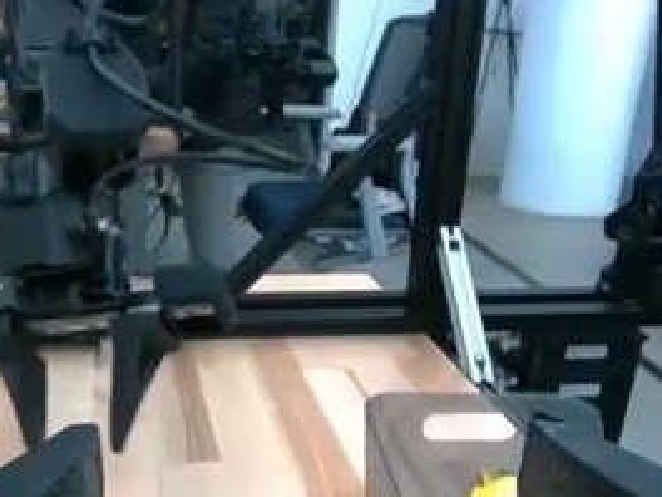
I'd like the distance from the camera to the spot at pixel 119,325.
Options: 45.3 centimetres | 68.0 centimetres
45.3 centimetres
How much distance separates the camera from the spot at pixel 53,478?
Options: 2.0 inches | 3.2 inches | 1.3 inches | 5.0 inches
3.2 inches
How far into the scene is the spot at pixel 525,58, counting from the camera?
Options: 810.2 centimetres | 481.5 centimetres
481.5 centimetres
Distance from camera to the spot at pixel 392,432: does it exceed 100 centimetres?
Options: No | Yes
No
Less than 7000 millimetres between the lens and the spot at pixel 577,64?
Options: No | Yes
Yes
